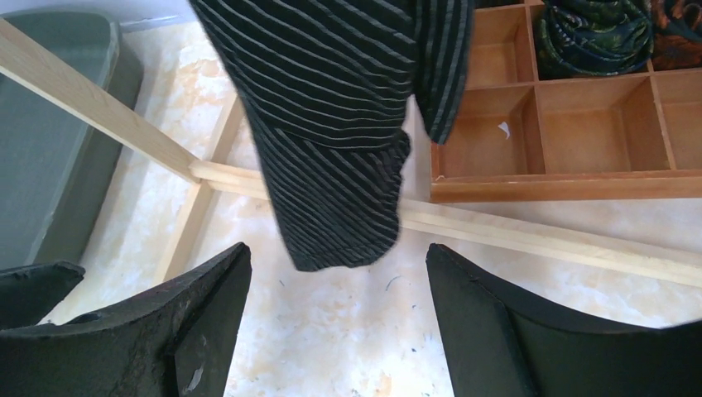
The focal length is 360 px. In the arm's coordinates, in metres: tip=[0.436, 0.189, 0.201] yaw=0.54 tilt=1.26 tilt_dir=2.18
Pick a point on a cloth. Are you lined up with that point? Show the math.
Cloth: pixel (676, 51)
Where the gripper would land if lowered vertically: (388, 299)
Error right in the image ≈ 0.230 m
Error up in the image ≈ 0.166 m
Image right, in the arm's axes = (cos(yaw), sin(yaw)) = (cos(0.54), sin(0.54)) = (0.858, 0.514)
Image up, in the arm's axes = (-sin(yaw), cos(yaw)) = (-0.514, 0.858)
Move = error right × image right + error up × image up = 0.230 × (0.858, 0.514) + 0.166 × (-0.514, 0.858) = (0.112, 0.261) m
New position = tip + move = (0.436, 0.189) + (0.112, 0.261) = (0.548, 0.450) m
Length of the move = √(0.112² + 0.261²) = 0.284 m
Lined up (within 0.02 m)? 0.284 ≥ 0.02, so no
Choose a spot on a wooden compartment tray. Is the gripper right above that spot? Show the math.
Wooden compartment tray: pixel (569, 138)
Where the gripper would land if lowered vertically: (388, 299)
Error right in the image ≈ 0.170 m
Error up in the image ≈ 0.136 m
Image right, in the arm's axes = (cos(yaw), sin(yaw)) = (cos(0.54), sin(0.54)) = (0.858, 0.514)
Image up, in the arm's axes = (-sin(yaw), cos(yaw)) = (-0.514, 0.858)
Move = error right × image right + error up × image up = 0.170 × (0.858, 0.514) + 0.136 × (-0.514, 0.858) = (0.076, 0.204) m
New position = tip + move = (0.436, 0.189) + (0.076, 0.204) = (0.512, 0.393) m
Length of the move = √(0.076² + 0.204²) = 0.218 m
Lined up (within 0.02 m)? 0.218 ≥ 0.02, so no
